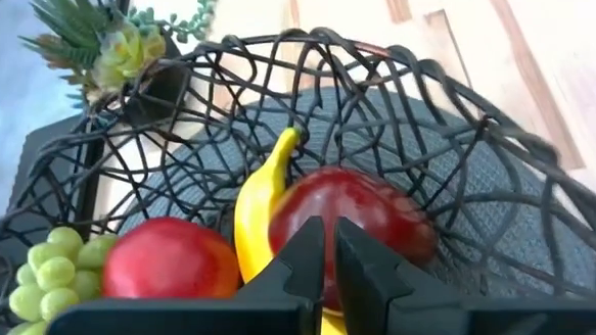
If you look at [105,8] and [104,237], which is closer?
[104,237]

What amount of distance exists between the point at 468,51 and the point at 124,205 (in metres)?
0.321

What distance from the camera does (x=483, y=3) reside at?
0.258 metres

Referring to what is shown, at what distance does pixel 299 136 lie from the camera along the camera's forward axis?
0.216 metres

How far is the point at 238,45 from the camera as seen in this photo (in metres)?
0.187

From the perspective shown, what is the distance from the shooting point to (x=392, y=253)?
0.076m

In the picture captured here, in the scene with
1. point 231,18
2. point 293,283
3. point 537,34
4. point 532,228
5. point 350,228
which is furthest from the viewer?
point 231,18

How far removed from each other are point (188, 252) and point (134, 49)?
0.636 ft

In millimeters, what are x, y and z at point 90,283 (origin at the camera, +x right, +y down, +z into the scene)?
(-119, 67, 187)

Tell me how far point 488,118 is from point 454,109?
120mm

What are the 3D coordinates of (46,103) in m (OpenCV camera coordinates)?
(-1.528, -0.388, 1.998)

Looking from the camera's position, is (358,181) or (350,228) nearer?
(350,228)

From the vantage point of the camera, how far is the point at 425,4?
0.276 meters

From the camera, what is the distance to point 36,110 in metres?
2.009

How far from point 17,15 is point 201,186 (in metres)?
3.311

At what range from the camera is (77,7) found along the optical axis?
0.936 feet

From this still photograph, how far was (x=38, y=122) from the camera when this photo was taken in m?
1.961

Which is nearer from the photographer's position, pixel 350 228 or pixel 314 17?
pixel 350 228

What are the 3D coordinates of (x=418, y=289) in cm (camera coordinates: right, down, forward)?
(2.2, 2.3, 6.0)

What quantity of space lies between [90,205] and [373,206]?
11.64 inches

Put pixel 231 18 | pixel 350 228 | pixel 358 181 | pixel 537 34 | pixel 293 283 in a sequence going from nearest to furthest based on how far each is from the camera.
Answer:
pixel 293 283
pixel 350 228
pixel 358 181
pixel 537 34
pixel 231 18

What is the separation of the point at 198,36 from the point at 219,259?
268 mm

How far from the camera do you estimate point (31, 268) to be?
0.596ft
